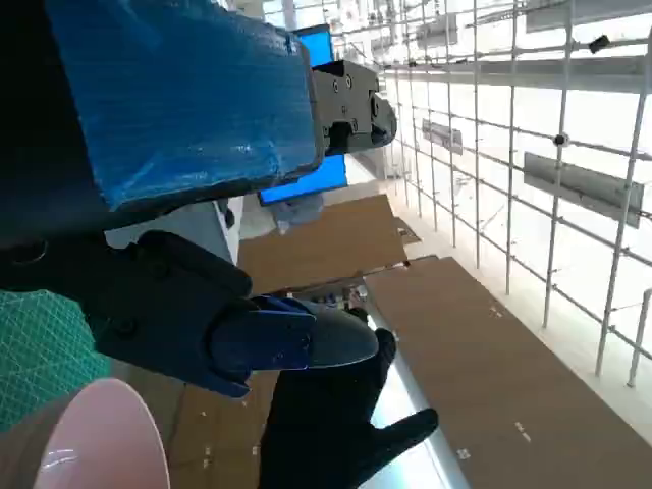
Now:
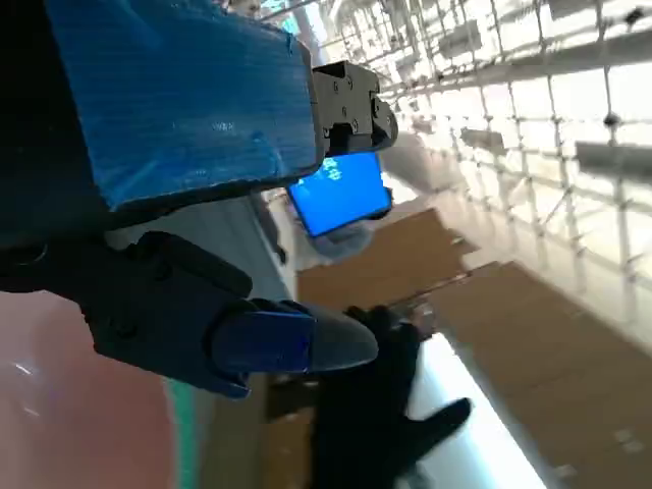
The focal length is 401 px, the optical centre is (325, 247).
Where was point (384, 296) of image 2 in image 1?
[326, 274]
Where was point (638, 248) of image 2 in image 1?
[559, 261]
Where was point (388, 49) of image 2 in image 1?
[366, 26]
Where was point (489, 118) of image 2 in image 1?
[451, 115]
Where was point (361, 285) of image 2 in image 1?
[303, 260]
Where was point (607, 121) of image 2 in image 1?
[557, 140]
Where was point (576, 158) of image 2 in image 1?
[523, 168]
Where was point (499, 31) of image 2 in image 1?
[476, 30]
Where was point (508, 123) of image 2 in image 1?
[468, 124]
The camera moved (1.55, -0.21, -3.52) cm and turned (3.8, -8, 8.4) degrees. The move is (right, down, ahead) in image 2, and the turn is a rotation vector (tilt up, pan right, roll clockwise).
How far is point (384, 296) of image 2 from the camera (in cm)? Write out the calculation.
In image 1: (326, 274)
Lens distortion: small
With the camera's turn undone = (326, 274) rotated by (-3.8, 8, -8.4) degrees = (388, 297)
Disparity in x = 388 - 384 = 4 px, too small to triangulate
Depth by eye ≈ 358.9 cm
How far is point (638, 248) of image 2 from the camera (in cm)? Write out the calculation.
In image 1: (559, 261)
Lens distortion: small
With the camera's turn undone = (559, 261) rotated by (-3.8, 8, -8.4) degrees = (643, 248)
Disparity in x = 643 - 638 = 5 px, too small to triangulate
Depth by eye ≈ 290.4 cm
